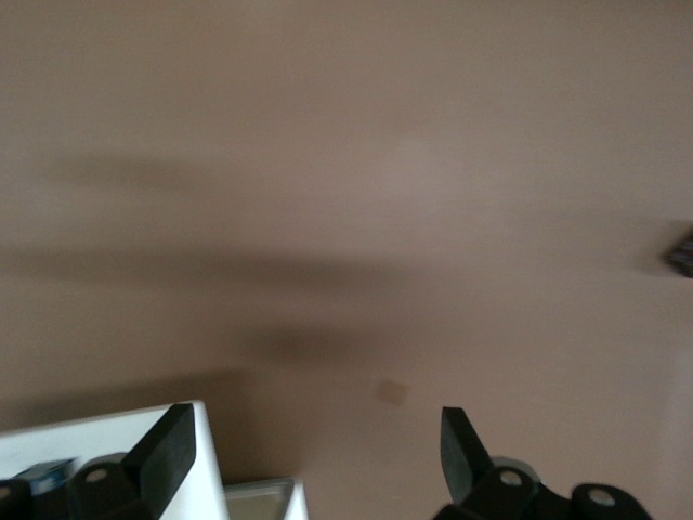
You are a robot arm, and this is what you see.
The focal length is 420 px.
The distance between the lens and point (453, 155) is 398 millimeters.
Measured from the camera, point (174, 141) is 411 millimeters away.
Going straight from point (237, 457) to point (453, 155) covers 379 millimeters.
